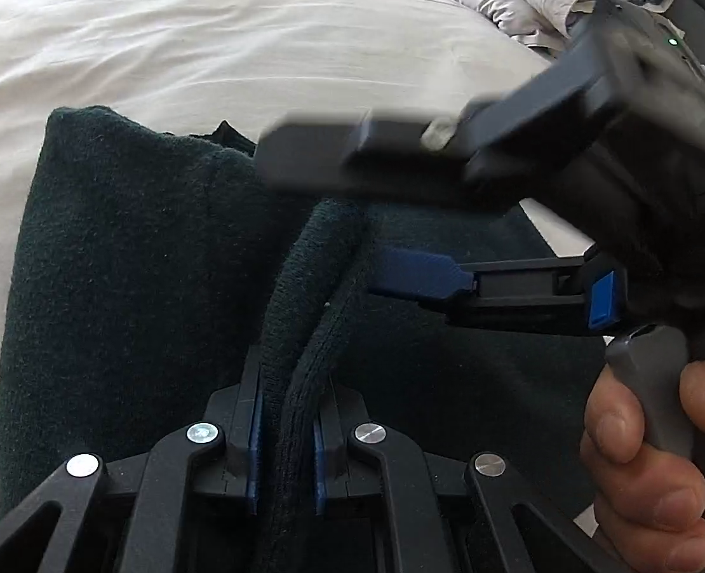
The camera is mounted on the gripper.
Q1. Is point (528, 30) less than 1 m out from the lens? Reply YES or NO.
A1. YES

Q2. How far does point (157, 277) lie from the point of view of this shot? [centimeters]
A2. Depth: 13.7 cm.

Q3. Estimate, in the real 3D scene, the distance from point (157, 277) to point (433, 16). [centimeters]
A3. Straight line: 68.0 cm.

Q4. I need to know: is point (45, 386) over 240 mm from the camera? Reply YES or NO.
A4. NO

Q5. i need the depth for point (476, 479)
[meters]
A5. Around 0.069 m.

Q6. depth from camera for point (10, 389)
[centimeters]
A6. Its depth is about 9.8 cm.

